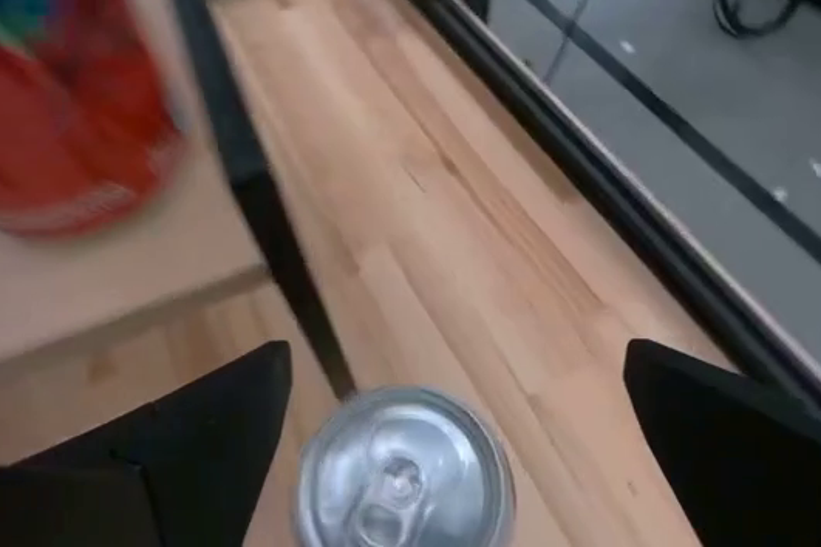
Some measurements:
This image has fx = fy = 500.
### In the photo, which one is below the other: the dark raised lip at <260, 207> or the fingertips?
The fingertips appear below the dark raised lip at <260, 207> in the photo.

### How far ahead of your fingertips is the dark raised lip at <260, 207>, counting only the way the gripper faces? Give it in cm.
2.4 centimeters along the approach axis.

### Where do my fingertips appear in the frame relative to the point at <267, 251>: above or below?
In the frame, the fingertips are below the point at <267, 251>.

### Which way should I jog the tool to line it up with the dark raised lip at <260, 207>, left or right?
Left, I think.

